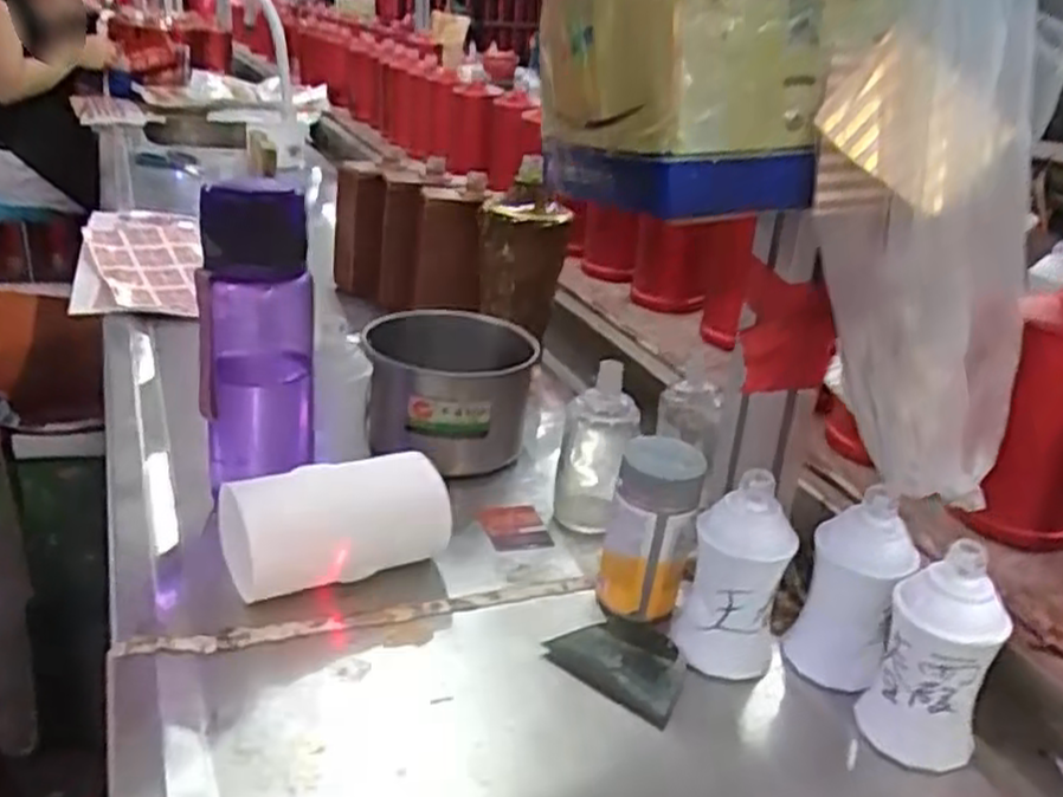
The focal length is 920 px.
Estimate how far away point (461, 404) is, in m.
0.724
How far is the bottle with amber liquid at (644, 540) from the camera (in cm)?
57.4
